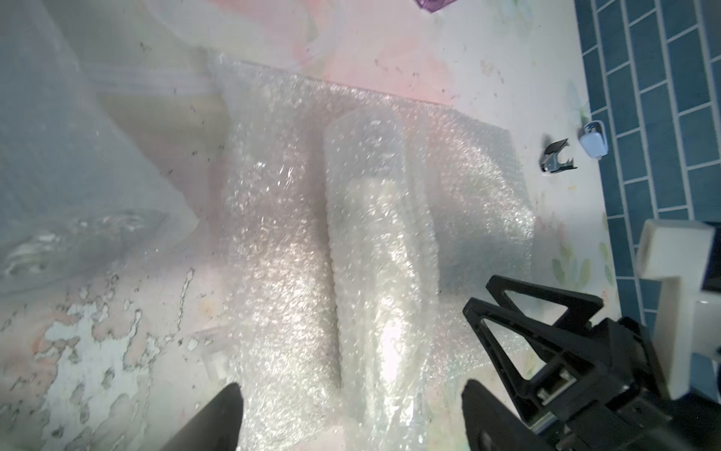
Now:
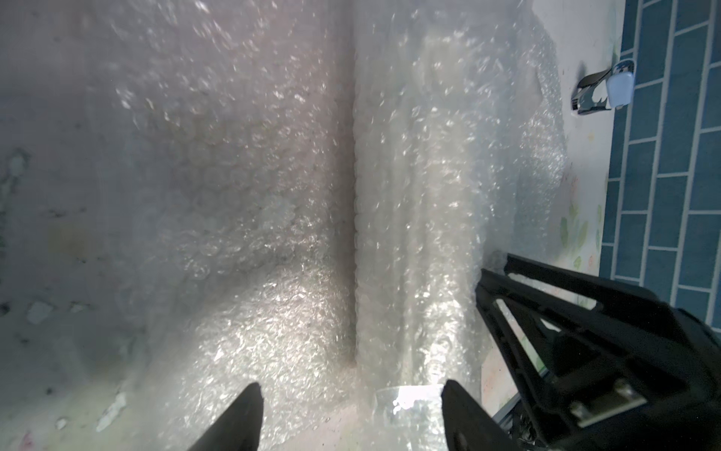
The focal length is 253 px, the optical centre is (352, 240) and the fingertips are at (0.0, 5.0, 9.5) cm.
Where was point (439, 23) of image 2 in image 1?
[376, 175]
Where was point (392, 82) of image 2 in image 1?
[350, 208]
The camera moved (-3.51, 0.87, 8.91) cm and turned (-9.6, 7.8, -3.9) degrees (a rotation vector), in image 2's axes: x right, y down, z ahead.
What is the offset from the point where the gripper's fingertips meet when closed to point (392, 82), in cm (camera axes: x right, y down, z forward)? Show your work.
Same point in image 1: (350, 208)
Lens distortion: small
Without the rotation = (350, 208) rotated by (9.6, -7.8, 3.9) degrees = (318, 162)
Parallax in y = 162 - 82 = 80 px
Pixels from centre = 162 - 240 = -78 px
Depth = (focal length * move down - pixels from centre * move ahead) / parallax = (253 * 0.87 - (-78) * 8.91) / 80 = (220.11 - (-694.98)) / 80 = 915.09 / 80 = 11.4 cm
Right of the camera: about 1.8 cm
Down from the camera: about -6.7 cm
From the fingertips = (right, down, depth) - fingertips = (1.8, -6.7, 11.4) - (0.0, 5.0, 9.5) = (1.8, -11.7, 1.9) cm
Between the fingers? no
